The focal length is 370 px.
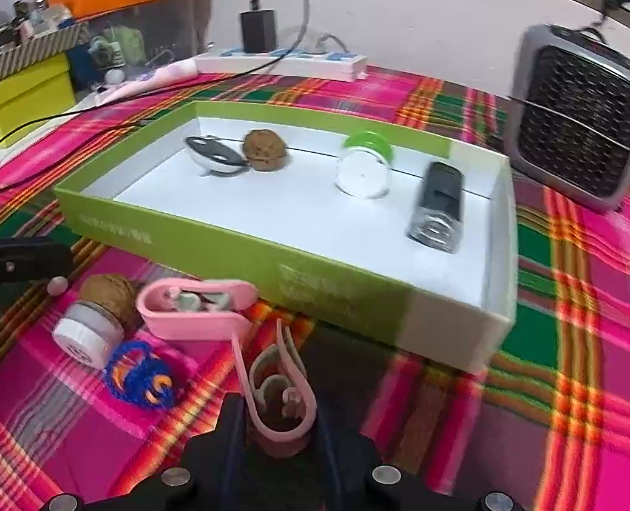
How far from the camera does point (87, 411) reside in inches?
4.69

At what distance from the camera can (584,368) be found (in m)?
0.139

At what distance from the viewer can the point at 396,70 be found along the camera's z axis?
50.9 cm

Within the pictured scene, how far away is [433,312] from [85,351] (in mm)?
131

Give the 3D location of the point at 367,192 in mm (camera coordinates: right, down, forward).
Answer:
(32, -39, 223)

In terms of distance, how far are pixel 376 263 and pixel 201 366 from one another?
97mm

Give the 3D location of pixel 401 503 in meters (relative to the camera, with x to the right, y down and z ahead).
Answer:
(0.019, 0.049, 0.062)

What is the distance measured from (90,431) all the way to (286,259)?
0.338 feet

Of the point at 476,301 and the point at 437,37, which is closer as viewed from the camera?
the point at 476,301

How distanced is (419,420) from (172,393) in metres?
0.091

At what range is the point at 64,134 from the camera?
356 millimetres

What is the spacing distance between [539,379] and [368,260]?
101mm

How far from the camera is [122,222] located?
171mm

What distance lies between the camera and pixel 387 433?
12.1 cm

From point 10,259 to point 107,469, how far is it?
111 millimetres

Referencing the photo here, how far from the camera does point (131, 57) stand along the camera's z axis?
1.694 feet

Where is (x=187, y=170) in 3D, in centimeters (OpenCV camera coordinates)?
(-9.0, -6.4, 25.6)

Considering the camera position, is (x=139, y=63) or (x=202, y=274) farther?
(x=139, y=63)

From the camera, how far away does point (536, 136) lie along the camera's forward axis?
0.787 ft

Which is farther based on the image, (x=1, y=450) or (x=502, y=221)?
(x=502, y=221)

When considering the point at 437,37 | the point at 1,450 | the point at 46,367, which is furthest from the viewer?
the point at 437,37

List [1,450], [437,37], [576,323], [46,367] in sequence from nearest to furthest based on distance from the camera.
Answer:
[1,450] < [46,367] < [576,323] < [437,37]

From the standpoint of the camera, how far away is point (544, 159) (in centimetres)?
24.5
